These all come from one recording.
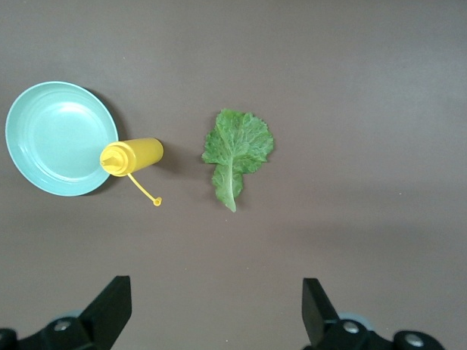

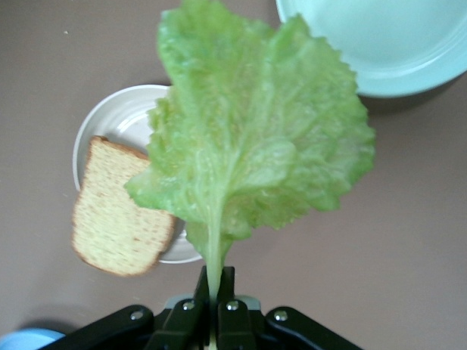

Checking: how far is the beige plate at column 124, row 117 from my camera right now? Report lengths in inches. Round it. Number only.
13
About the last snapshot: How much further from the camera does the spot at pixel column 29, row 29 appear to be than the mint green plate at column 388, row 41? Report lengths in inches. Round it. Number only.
3
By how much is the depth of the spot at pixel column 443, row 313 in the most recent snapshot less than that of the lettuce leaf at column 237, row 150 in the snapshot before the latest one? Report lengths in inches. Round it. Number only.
7
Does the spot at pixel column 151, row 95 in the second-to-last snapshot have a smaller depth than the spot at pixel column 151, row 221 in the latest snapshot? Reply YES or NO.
NO
